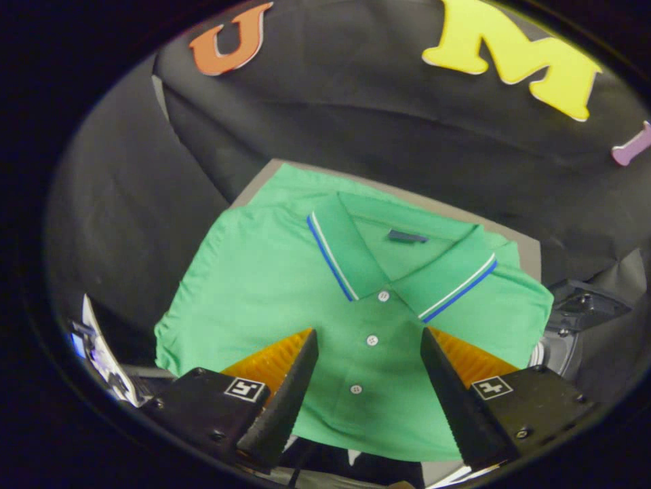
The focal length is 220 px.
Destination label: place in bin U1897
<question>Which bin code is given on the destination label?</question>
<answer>Bin U1897</answer>
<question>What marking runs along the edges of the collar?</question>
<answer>The collar edges have white and blue stripes.</answer>
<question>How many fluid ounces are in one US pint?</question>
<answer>16 fluid ounces</answer>
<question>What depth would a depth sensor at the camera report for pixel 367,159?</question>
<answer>601 millimetres.</answer>
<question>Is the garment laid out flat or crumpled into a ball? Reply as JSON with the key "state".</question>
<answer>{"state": "laid out flat"}</answer>
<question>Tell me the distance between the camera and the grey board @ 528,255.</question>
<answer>172 millimetres.</answer>
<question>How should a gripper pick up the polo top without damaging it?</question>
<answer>Pinch the fabric gently and lift slowly, avoiding pulling on the buttons.</answer>
